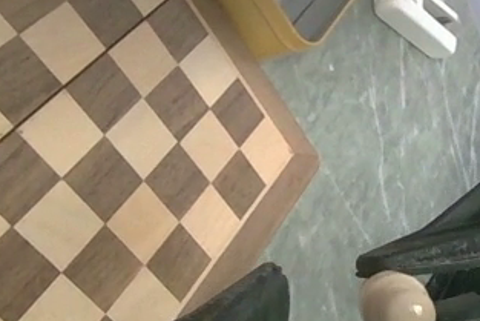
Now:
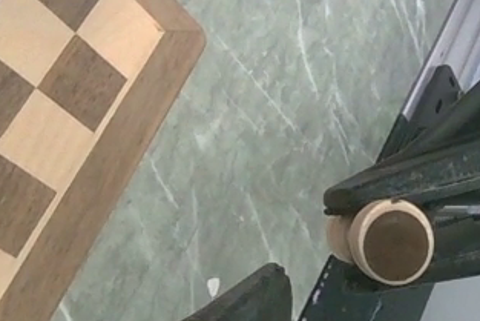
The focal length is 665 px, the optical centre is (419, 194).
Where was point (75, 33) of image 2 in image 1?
[239, 148]
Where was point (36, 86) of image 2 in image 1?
[210, 182]
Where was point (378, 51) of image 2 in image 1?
[437, 188]
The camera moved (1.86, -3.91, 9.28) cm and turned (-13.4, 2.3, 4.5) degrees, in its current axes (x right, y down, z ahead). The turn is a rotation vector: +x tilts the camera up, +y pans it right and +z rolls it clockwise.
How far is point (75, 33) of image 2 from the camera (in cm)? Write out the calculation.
Same point in image 1: (239, 148)
Lens distortion: small
Corrected for the turn = (239, 148) rotated by (13.4, -2.3, -4.5) degrees = (192, 1)
Shift in x = 192 − 75 = 117 px
Pixels from centre = 192 − 419 = -227 px
Depth = (focal length × move right − pixels from centre × move ahead) ÷ shift = (665 × 1.86 − (-227) × 9.28) ÷ 117 = (1236.9 − (-2106.56)) ÷ 117 = 3343.46 ÷ 117 = 28.6 cm
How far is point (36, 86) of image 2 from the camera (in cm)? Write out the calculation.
Same point in image 1: (210, 182)
Lens distortion: too large to triangulate
Depth ≈ 26.4 cm
